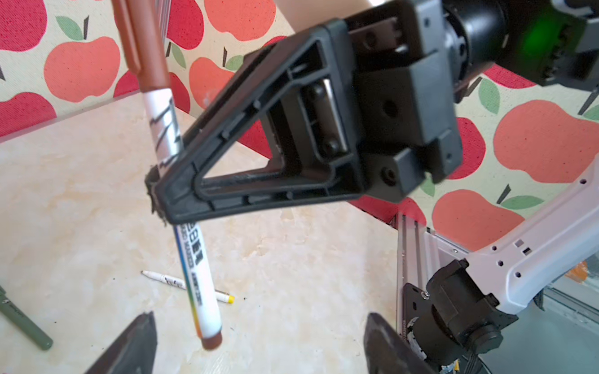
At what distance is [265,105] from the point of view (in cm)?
10.6

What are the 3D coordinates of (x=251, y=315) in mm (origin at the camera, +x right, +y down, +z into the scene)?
(-69, 164, 430)

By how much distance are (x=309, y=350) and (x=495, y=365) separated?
0.32 m

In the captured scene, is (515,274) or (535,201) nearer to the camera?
(515,274)

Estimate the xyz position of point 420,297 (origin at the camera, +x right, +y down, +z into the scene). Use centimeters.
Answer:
(20.1, 17.3, 57.2)

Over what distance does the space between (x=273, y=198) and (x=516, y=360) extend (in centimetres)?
63.2

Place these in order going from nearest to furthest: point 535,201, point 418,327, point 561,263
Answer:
point 561,263
point 418,327
point 535,201

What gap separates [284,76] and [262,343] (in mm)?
381

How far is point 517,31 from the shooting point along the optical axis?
172mm

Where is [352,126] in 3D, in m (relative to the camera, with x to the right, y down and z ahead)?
(0.020, -0.022, 0.119)

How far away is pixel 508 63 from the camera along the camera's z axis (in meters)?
0.18

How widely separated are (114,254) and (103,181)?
0.476 ft

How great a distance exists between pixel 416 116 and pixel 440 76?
15mm

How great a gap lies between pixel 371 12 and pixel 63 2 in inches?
25.67

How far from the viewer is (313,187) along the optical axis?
0.12 m

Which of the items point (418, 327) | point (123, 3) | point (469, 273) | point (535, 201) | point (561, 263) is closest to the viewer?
point (123, 3)

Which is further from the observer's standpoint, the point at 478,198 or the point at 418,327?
the point at 478,198

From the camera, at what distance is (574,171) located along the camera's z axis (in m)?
0.64

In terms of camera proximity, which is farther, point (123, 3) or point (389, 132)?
point (389, 132)

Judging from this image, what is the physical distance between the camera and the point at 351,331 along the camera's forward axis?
0.48 meters

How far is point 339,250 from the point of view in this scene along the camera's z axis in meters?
0.60

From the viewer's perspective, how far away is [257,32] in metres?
0.66

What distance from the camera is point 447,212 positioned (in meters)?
0.75
